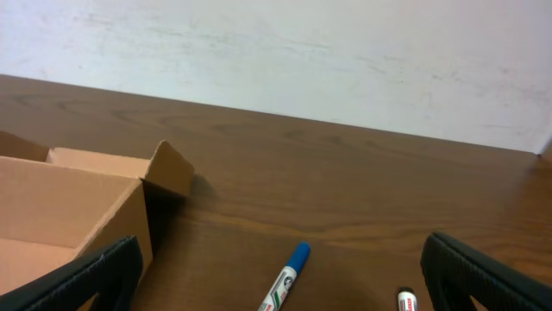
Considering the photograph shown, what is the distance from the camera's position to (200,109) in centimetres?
58.9

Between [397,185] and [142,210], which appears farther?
[397,185]

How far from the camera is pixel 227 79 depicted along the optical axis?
574mm

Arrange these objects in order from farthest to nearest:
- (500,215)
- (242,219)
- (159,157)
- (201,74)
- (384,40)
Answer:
(201,74), (384,40), (500,215), (242,219), (159,157)

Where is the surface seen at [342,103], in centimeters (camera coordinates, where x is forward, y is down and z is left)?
(59.3, -10.8, -14.7)

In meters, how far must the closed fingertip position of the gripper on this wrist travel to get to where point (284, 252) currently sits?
0.221

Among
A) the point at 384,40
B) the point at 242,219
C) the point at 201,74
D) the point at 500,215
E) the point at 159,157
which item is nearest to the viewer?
the point at 159,157

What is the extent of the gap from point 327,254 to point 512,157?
0.531 meters

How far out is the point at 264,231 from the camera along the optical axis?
326 mm

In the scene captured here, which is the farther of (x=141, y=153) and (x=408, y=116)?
(x=408, y=116)

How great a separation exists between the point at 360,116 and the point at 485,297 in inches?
22.30

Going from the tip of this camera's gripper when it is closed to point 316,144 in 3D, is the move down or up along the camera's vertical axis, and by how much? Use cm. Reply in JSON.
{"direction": "up", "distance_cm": 5.3}

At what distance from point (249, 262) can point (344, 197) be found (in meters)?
0.176

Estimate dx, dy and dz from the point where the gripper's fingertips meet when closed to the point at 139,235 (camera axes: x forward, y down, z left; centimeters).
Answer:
(13.6, 3.2, 11.1)

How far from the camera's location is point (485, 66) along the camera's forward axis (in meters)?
0.538

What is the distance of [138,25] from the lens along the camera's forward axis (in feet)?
1.761

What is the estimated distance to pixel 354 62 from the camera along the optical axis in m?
0.550

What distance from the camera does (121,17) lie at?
1.748 ft

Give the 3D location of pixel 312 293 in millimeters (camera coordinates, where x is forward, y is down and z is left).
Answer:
(267, 133, -38)

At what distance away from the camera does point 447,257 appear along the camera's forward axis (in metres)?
0.081

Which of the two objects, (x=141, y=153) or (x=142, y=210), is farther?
(x=141, y=153)

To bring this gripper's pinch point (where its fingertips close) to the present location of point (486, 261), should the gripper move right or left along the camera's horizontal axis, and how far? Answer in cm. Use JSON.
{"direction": "right", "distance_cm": 5.7}

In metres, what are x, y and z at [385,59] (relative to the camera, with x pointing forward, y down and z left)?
(0.543, -0.185, -0.218)

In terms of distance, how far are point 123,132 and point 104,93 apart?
189 millimetres

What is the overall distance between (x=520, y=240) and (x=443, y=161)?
19.4cm

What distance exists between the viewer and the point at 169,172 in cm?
28.6

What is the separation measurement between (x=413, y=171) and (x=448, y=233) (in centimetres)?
14.3
